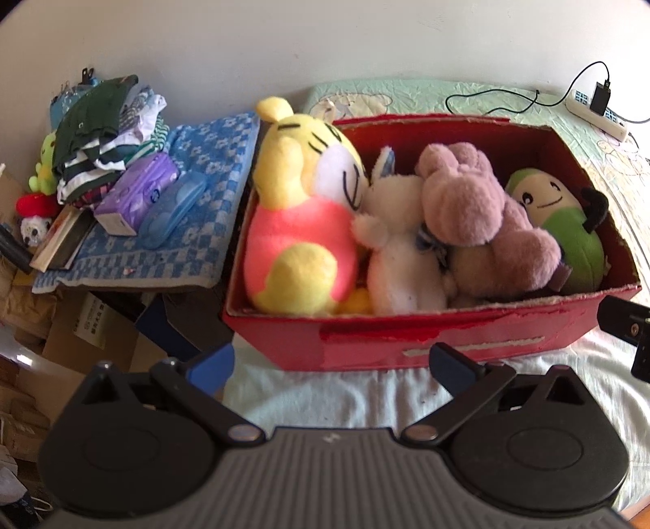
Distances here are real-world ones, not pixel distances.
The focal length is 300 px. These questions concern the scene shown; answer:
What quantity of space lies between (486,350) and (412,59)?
590 mm

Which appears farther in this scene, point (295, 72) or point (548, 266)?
point (295, 72)

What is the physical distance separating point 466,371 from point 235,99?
2.425 feet

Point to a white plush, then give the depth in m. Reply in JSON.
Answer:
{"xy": [402, 265], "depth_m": 0.198}

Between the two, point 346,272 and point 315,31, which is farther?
point 315,31

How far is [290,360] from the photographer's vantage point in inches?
9.36

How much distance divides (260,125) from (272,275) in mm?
499

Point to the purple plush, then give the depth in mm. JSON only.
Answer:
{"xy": [479, 216], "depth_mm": 137}

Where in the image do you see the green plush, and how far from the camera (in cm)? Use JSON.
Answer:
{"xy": [569, 232], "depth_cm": 17.8}

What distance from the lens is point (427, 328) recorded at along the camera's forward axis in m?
0.158

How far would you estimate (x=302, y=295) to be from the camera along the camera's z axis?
0.146 m

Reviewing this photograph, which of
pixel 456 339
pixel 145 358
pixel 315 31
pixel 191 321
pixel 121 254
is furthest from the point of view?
pixel 145 358

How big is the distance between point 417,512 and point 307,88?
718 millimetres

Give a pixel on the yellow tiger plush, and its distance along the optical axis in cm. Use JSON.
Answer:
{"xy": [301, 228], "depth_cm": 18.0}

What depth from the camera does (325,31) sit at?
470mm

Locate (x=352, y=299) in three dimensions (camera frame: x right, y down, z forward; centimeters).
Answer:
(1.2, 2.0, 20.8)

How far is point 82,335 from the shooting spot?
2.796ft

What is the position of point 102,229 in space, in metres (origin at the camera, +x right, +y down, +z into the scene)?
(-0.455, -0.081, 0.459)

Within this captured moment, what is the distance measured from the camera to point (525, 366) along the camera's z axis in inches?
9.24

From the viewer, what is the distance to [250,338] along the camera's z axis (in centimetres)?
19.2

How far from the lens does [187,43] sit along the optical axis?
470 mm
